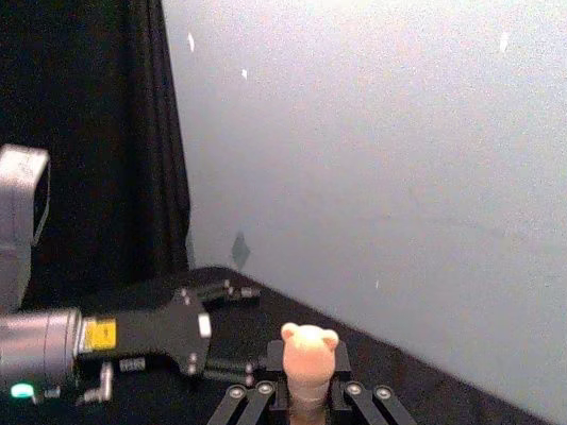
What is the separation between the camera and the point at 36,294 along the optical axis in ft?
2.697

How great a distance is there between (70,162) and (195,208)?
0.868 feet

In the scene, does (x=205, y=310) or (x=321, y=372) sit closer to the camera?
(x=321, y=372)

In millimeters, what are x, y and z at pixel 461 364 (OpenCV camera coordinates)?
(204, 176, 474)

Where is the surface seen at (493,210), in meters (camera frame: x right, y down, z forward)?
(0.211, -0.001, 0.419)

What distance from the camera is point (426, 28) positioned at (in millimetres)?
444

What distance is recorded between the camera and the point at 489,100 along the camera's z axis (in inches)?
15.93

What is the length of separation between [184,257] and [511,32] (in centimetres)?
78.6

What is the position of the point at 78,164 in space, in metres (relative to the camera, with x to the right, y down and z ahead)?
(-0.410, -0.097, 0.838)

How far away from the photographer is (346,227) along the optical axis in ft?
1.916

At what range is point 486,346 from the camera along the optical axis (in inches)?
17.57

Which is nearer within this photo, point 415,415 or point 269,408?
point 269,408

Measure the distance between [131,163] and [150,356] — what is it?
67.1cm

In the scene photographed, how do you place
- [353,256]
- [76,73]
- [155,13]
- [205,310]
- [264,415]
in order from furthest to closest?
[155,13]
[76,73]
[353,256]
[205,310]
[264,415]

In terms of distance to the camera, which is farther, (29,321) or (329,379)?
(29,321)

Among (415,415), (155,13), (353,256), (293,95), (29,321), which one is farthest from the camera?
(155,13)

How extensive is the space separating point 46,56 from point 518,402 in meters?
0.913

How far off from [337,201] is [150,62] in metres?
0.543

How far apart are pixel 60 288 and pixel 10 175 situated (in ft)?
2.382

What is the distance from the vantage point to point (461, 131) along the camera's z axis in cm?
43.2

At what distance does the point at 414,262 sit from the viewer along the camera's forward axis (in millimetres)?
504

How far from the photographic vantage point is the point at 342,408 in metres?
0.127

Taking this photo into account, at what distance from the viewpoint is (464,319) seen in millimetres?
463
